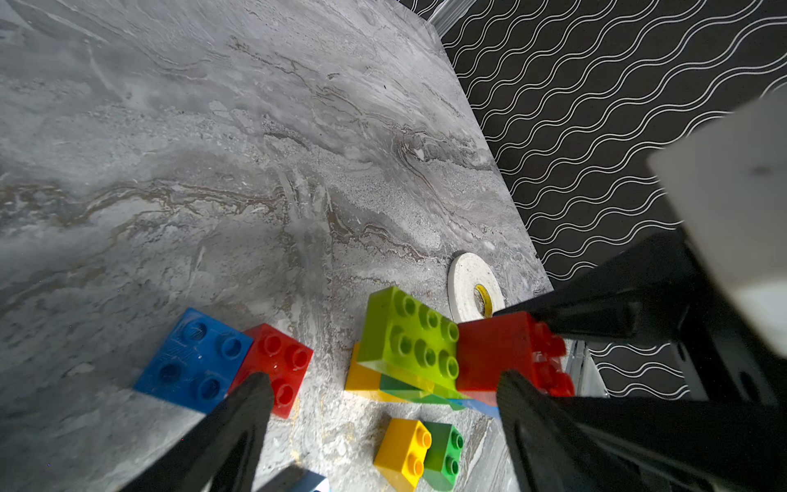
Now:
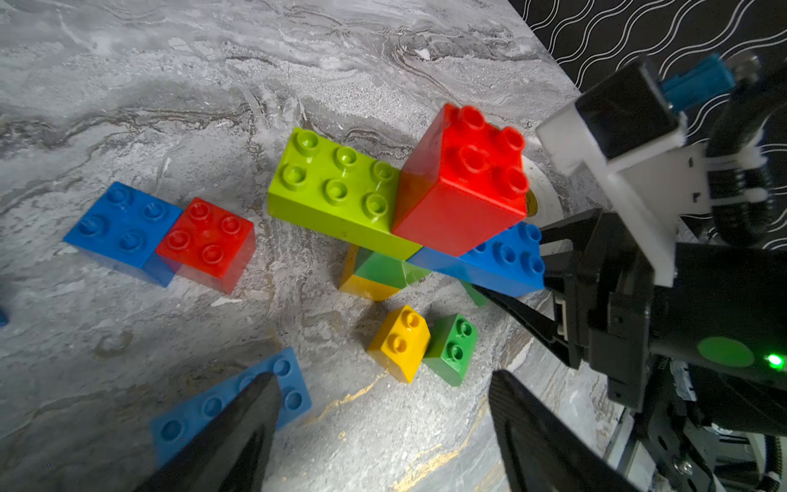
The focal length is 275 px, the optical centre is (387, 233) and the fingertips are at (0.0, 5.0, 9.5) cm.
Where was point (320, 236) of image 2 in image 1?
[340, 340]
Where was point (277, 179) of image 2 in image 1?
[389, 344]
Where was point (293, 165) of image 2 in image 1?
[401, 334]
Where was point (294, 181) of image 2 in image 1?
[403, 351]
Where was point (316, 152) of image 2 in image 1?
[411, 317]
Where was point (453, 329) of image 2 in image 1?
[449, 442]
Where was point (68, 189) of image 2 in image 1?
[86, 283]
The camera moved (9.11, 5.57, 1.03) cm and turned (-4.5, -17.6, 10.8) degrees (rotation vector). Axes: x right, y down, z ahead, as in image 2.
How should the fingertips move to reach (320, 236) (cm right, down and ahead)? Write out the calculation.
Match in image 1: (340, 340)
Lens distortion: small
Without the rotation = (340, 340) rotated by (4.5, 17.6, -10.8) degrees = (443, 315)
Parallax in x = 443 − 320 = 123 px
Pixels from centre = 443 − 387 = 56 px
Depth = (focal length × move right − pixels from centre × move ahead) ÷ parallax = (275 × 9.11 − 56 × 1.03) ÷ 123 = (2505.25 − 57.68) ÷ 123 = 2447.57 ÷ 123 = 19.9 cm
Right of the camera = (x − centre x) × depth ÷ focal length = (320 − 387) × 19.9 ÷ 275 = -4.8 cm
Down from the camera = (y − centre y) × depth ÷ focal length = (236 − 233) × 19.9 ÷ 275 = 0.2 cm
From the fingertips = (right, down, depth) − fingertips = (-4.8, 0.2, 19.9) − (0.0, 5.0, 9.5) = (-4.8, -4.8, 10.4) cm
Would closing now pinch that exact spot? no
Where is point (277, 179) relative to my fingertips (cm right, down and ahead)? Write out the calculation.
Match in image 1: (389, 344)
Lens distortion: small
Without the rotation = (389, 344) rotated by (4.5, 17.6, -10.8) degrees = (495, 315)
Parallax in x = 495 − 277 = 218 px
Pixels from centre = 495 − 387 = 108 px
Depth = (focal length × move right − pixels from centre × move ahead) ÷ parallax = (275 × 9.11 − 108 × 1.03) ÷ 218 = (2505.25 − 111.24) ÷ 218 = 2394.01 ÷ 218 = 11.0 cm
Right of the camera ≈ -4.4 cm
Down from the camera ≈ -2.0 cm
From the fingertips = (right, down, depth) − fingertips = (-4.4, -2.0, 11.0) − (0.0, 5.0, 9.5) = (-4.4, -7.0, 1.5) cm
Would closing now pinch that exact spot? no
